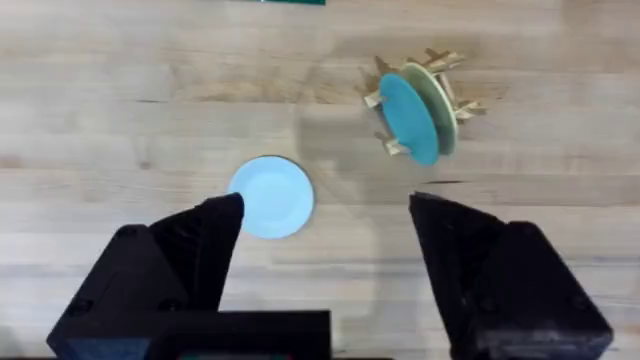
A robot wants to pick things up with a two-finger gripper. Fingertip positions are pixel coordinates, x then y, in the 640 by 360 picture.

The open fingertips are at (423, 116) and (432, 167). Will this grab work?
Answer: No

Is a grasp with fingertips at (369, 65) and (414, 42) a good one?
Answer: No

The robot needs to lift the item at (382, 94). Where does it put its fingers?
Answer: [[408, 160], [447, 124]]

